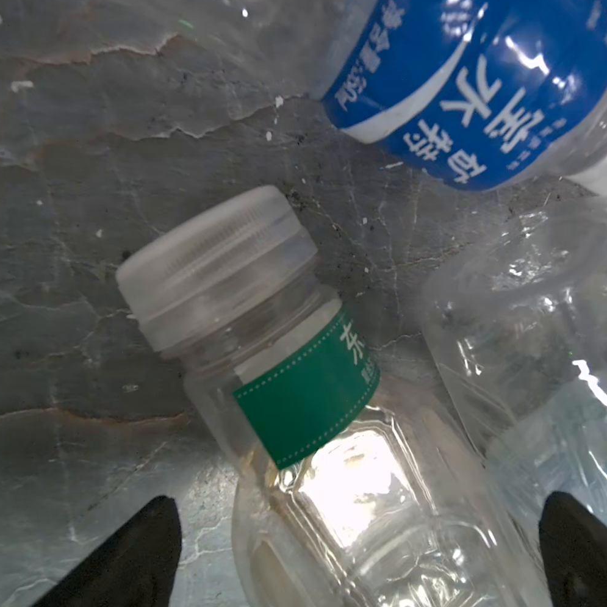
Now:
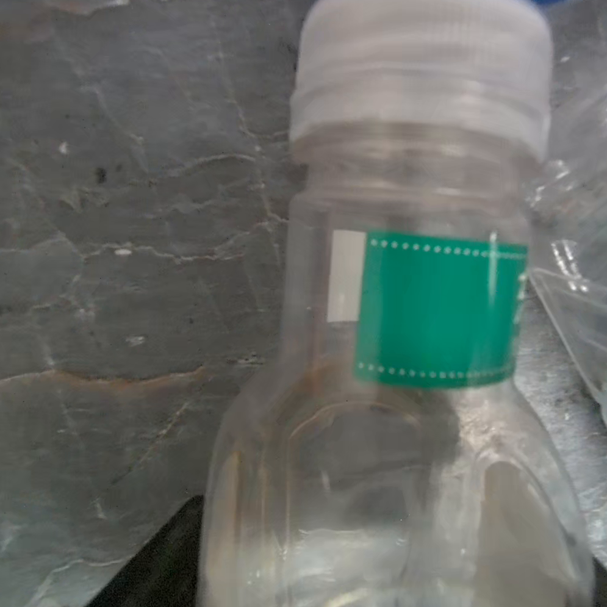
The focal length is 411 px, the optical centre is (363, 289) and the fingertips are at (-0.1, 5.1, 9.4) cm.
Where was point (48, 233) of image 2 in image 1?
[73, 296]
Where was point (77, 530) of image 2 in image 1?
[48, 551]
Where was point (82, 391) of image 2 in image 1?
[76, 427]
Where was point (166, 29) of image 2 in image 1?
[194, 158]
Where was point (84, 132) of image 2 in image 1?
[118, 223]
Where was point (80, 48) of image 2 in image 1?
[126, 163]
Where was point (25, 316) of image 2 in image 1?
[40, 361]
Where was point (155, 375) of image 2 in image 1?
[142, 417]
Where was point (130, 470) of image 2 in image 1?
[106, 497]
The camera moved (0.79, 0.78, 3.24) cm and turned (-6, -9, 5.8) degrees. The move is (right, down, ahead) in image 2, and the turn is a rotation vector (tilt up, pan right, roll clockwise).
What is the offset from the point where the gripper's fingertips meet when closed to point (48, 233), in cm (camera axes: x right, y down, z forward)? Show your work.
Match in image 1: (73, 296)
Lens distortion: small
Without the rotation = (73, 296) rotated by (6, 9, -5.8) degrees = (160, 278)
Shift in x = 160 - 48 = 112 px
Pixels from centre = 160 - 363 = -203 px
Depth = (focal length * move right - pixels from centre * move ahead) / shift = (411 * 0.79 - (-203) * 3.24) / 112 = (324.69 - (-657.72)) / 112 = 982.41 / 112 = 8.8 cm
Right of the camera = (x - centre x) * depth / focal length = (48 - 363) * 8.8 / 411 = -6.7 cm
Down from the camera = (y - centre y) * depth / focal length = (233 - 289) * 8.8 / 411 = -1.2 cm
From the fingertips = (right, down, depth) - fingertips = (-6.7, -1.2, 8.8) - (-0.1, 5.1, 9.4) = (-6.6, -6.3, -0.6) cm
Would the fingertips close on that exact spot? no
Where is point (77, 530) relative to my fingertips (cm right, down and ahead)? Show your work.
Match in image 1: (48, 551)
Lens distortion: small
Without the rotation = (48, 551) rotated by (6, 9, -5.8) degrees = (175, 497)
Shift in x = 175 - 77 = 98 px
Pixels from centre = 175 - 363 = -188 px
Depth = (focal length * move right - pixels from centre * move ahead) / shift = (411 * 0.79 - (-188) * 3.24) / 98 = (324.69 - (-609.12)) / 98 = 933.81 / 98 = 9.5 cm
Right of the camera: about -6.6 cm
Down from the camera: about 5.2 cm
From the fingertips = (right, down, depth) - fingertips = (-6.6, 5.2, 9.5) - (-0.1, 5.1, 9.4) = (-6.5, 0.1, 0.1) cm
Would the fingertips close on that exact spot? no
